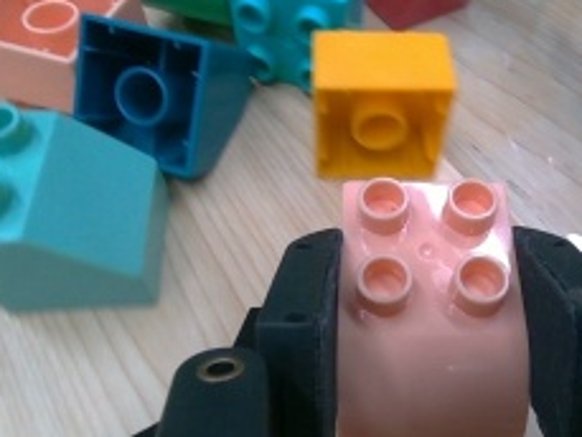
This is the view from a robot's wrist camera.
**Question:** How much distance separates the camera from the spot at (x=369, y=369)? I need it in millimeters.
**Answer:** Approximately 78 millimeters.

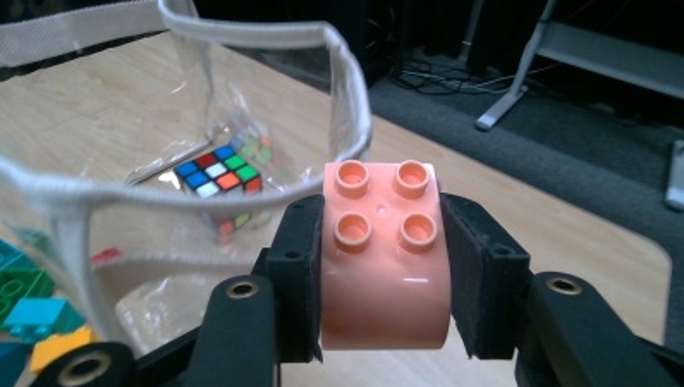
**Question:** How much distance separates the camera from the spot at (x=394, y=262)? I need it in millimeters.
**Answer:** Approximately 90 millimeters.

